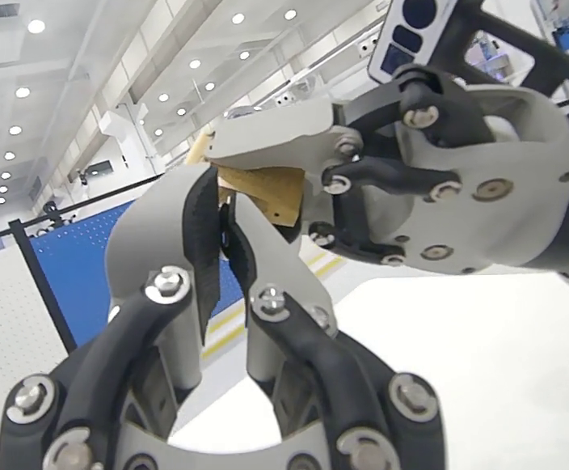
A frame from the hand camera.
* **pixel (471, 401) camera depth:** 43.6 centimeters
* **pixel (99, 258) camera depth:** 209.7 centimeters
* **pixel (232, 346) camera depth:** 224.8 centimeters
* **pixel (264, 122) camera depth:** 14.0 centimeters
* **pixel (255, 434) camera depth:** 50.6 centimeters
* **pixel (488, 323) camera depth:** 55.5 centimeters
